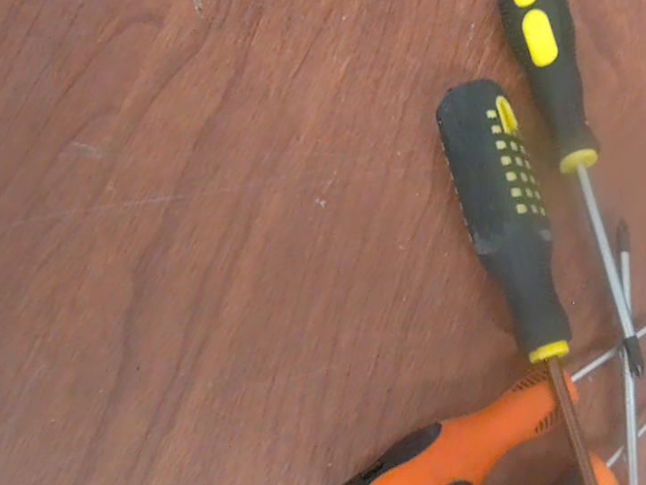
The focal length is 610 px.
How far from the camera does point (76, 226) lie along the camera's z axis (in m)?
0.24

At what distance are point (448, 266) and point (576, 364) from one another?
0.06 metres

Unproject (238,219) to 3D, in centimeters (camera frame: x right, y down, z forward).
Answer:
(-2.5, -0.7, 23.1)

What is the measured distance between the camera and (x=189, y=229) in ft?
0.76

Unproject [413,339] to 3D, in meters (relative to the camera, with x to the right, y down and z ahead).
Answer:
(0.032, 0.032, 0.210)

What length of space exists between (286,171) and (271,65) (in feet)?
0.13

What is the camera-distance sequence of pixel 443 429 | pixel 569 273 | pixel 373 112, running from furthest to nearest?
pixel 373 112 > pixel 569 273 > pixel 443 429

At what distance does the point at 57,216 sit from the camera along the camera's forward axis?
0.788 ft

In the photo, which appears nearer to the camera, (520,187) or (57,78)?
(520,187)

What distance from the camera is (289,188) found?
23.1 centimetres

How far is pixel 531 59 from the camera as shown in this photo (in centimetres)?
21.7

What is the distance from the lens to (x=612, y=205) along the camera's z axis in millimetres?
212

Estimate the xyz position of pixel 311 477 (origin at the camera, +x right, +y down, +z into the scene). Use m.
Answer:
(-0.002, 0.071, 0.204)

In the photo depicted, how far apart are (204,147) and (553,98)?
12.5 centimetres

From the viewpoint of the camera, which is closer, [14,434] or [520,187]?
[520,187]

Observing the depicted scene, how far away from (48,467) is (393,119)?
0.497ft

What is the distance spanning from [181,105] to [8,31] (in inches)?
2.48

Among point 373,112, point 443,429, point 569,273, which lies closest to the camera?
point 443,429

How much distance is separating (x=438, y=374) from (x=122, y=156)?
129mm

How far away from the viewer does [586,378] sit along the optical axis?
197mm

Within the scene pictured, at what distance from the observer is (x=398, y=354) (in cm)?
21.0

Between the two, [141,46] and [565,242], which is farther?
[141,46]

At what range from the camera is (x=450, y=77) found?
23.5 centimetres
